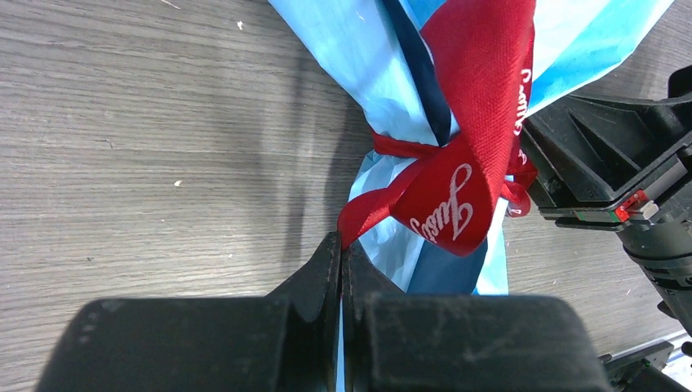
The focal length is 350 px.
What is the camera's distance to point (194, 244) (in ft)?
0.557

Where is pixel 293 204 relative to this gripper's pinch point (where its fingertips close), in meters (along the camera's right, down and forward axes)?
(-0.024, -0.014, 0.035)

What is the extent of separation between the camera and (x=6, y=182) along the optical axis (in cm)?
13.1

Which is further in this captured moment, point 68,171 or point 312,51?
point 68,171

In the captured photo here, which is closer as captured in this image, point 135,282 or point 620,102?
point 135,282

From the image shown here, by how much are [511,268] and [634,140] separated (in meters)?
0.133

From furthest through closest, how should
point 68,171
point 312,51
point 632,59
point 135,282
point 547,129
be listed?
point 632,59, point 547,129, point 135,282, point 68,171, point 312,51

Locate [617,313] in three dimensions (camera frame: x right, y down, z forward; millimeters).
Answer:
(324, 139, 416)

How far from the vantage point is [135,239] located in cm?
15.7

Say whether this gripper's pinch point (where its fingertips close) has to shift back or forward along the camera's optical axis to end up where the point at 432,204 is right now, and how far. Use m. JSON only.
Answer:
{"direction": "back", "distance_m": 0.047}

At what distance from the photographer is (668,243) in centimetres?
19.6

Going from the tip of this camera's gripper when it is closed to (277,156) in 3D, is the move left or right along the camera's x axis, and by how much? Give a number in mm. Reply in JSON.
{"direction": "left", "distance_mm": 30}

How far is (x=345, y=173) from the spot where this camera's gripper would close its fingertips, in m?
0.052

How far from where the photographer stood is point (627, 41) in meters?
0.142

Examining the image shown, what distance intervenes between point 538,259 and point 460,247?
0.251 m

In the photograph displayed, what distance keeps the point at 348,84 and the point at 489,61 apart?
5.4cm

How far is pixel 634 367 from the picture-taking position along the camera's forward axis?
470mm

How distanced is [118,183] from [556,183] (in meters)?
0.233

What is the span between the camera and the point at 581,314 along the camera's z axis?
374mm

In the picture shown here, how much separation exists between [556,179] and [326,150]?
0.140 metres

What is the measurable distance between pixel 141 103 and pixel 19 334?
0.373 feet

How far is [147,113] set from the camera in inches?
5.60

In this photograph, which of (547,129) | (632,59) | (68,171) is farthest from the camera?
(632,59)

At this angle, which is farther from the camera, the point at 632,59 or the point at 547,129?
the point at 632,59

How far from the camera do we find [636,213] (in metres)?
0.177

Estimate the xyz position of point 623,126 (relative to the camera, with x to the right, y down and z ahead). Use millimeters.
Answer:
(154, -39, 194)

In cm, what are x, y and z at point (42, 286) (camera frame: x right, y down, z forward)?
(-12.9, 3.8, 14.8)
